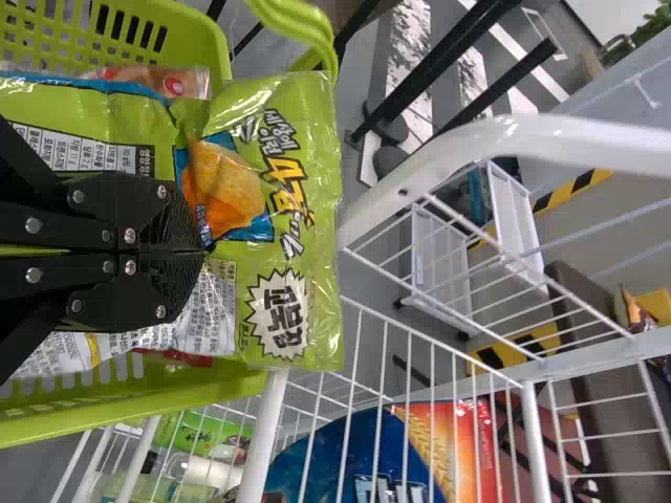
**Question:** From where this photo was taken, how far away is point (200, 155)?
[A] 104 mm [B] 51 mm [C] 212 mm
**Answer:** [C]

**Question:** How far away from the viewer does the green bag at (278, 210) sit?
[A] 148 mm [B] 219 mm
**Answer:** [B]

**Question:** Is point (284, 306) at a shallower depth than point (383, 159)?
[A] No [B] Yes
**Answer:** [B]

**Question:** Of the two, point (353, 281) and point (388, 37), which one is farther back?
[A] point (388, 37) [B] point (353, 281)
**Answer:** [A]

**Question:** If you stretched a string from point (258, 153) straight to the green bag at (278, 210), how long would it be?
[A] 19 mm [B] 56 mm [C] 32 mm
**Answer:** [C]

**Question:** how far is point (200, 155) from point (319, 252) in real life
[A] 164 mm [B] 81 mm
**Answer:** [B]

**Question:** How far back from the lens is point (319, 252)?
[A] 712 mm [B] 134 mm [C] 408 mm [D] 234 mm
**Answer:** [D]

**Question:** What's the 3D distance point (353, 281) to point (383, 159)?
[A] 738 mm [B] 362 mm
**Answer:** [A]

